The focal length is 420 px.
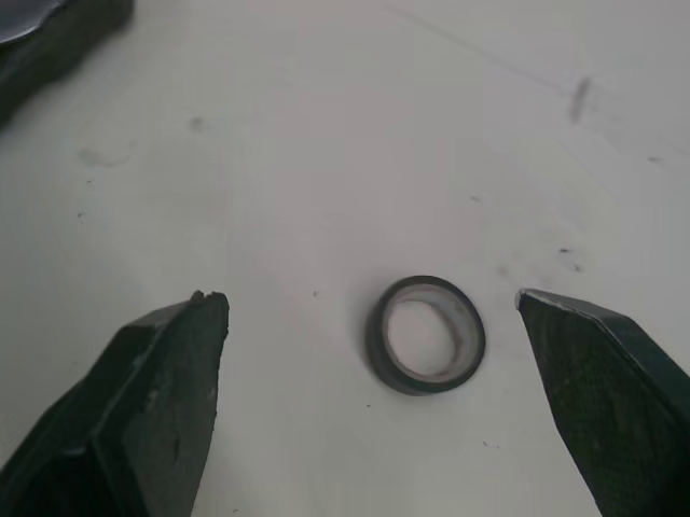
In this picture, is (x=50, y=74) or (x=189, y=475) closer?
(x=189, y=475)

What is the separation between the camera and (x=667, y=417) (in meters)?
0.056

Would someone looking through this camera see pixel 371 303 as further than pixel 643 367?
Yes

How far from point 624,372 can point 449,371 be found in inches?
4.61

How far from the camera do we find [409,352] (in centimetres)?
18.3

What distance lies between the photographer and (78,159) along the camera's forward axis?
19.6cm

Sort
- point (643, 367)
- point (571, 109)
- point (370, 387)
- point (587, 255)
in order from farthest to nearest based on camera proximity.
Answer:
point (571, 109) → point (587, 255) → point (370, 387) → point (643, 367)

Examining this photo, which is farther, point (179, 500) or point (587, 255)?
point (587, 255)

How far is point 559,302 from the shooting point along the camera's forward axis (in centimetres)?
8.5

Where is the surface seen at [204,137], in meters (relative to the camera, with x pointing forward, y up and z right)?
(0.210, 0.062, -0.069)

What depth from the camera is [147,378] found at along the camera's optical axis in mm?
61

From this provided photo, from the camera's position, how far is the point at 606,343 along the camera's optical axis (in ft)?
0.224

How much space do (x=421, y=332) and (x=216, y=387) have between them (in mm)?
114

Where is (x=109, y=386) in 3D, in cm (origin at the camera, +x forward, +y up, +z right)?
(5.8, -1.7, -3.2)

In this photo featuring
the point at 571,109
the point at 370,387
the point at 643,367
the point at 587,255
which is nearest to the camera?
the point at 643,367

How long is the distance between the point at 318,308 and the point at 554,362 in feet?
0.369

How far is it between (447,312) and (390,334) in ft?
0.089

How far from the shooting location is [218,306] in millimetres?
99

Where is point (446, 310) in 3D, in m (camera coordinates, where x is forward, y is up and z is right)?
(0.187, -0.022, 0.046)

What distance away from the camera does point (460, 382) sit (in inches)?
6.68

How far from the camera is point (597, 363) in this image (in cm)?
7.0

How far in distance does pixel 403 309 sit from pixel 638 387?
0.429 ft
